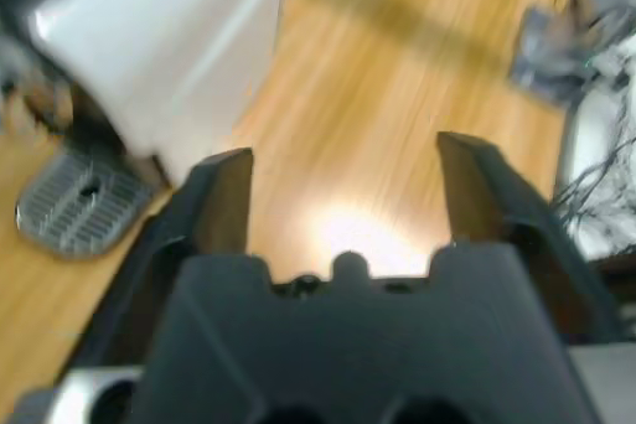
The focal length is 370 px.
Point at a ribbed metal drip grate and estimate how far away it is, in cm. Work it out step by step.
Pixel: (84, 201)
Endpoints: (40, 175), (121, 237)
Size in pixels = √((121 - 40)² + (237 - 175)²) = 102 px
Physical size ≈ 8.4 cm
Depth = focal length · physical size / size in pixels = 370 · 8.4 / 102 = 30.5 cm
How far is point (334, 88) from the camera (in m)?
0.442
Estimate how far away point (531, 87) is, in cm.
52.0
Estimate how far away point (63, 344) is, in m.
0.280
